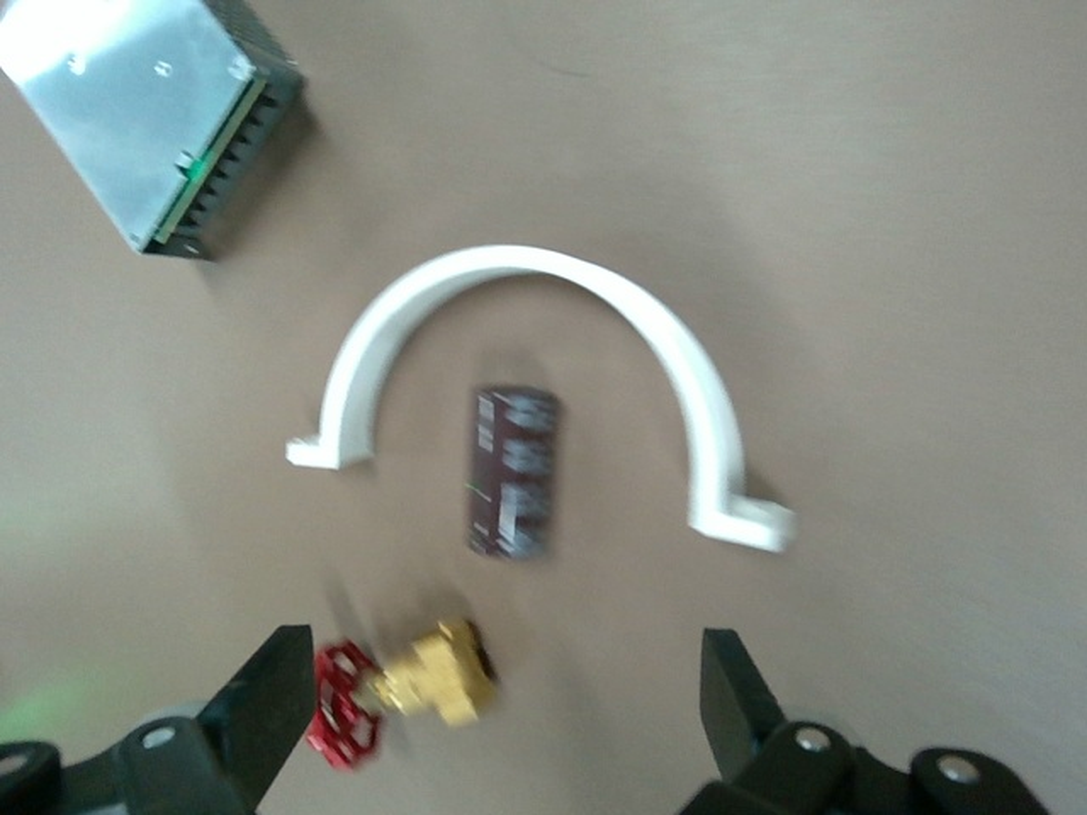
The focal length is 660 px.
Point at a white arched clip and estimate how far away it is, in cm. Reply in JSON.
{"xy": [530, 262], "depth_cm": 23.0}
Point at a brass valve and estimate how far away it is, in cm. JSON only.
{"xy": [408, 683], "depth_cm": 26.7}
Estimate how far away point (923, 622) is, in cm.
21.6
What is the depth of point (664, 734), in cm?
25.6
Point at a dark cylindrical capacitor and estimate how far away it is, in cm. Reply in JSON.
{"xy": [513, 471], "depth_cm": 23.8}
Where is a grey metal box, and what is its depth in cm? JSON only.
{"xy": [148, 116], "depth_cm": 26.7}
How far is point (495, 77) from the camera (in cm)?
24.8
